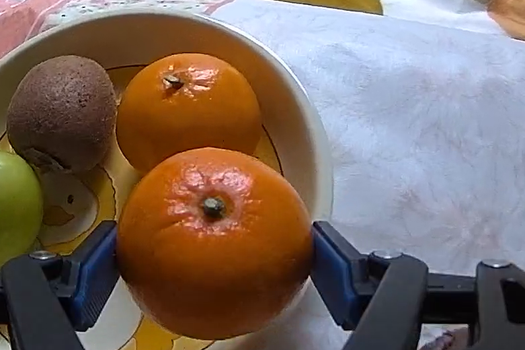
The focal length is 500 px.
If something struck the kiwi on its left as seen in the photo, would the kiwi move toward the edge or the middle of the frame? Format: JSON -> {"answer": "the middle"}
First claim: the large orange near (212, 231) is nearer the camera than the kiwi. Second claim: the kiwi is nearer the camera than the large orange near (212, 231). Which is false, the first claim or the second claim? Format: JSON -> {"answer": "the second claim"}
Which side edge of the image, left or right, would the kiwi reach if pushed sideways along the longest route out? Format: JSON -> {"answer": "right"}
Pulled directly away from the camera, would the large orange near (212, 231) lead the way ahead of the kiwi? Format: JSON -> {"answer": "no"}
